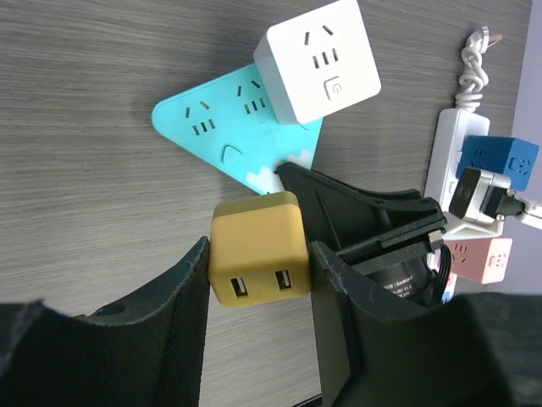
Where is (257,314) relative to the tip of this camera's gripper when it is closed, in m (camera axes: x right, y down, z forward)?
(-0.012, 0.098, 0.204)

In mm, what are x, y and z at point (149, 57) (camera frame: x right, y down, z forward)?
(-96, -116, 258)

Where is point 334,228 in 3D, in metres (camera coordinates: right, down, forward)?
(0.049, 0.018, 0.257)

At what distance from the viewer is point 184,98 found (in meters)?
0.241

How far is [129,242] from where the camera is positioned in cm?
27.5

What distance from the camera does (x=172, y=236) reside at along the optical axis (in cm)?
29.3

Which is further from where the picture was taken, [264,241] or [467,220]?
[467,220]

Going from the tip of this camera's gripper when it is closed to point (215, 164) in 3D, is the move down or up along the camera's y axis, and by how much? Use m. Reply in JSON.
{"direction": "up", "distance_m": 0.050}

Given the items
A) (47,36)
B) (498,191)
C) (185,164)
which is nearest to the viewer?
(47,36)

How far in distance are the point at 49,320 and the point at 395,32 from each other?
0.439 m

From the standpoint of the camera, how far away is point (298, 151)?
0.869 feet

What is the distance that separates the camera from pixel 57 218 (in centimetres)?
24.6

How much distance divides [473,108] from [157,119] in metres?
0.413

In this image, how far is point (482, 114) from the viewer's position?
0.499m

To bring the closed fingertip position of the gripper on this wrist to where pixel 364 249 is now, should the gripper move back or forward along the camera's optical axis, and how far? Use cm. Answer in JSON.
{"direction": "forward", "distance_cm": 9.5}

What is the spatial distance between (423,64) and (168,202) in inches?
14.00

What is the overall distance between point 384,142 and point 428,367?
0.389 metres

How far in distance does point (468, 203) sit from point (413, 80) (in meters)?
0.221

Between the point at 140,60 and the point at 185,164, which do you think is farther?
the point at 185,164

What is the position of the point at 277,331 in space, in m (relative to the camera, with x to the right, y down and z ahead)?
(0.006, 0.142, 0.373)

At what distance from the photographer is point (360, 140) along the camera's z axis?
1.263ft

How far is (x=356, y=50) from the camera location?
0.642ft

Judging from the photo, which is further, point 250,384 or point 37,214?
point 250,384

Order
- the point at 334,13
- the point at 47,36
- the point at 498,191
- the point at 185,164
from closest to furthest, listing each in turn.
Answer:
the point at 334,13 → the point at 47,36 → the point at 498,191 → the point at 185,164

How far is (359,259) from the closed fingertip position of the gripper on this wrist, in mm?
122

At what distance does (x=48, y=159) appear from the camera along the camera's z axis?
237 mm

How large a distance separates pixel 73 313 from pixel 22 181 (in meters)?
0.109
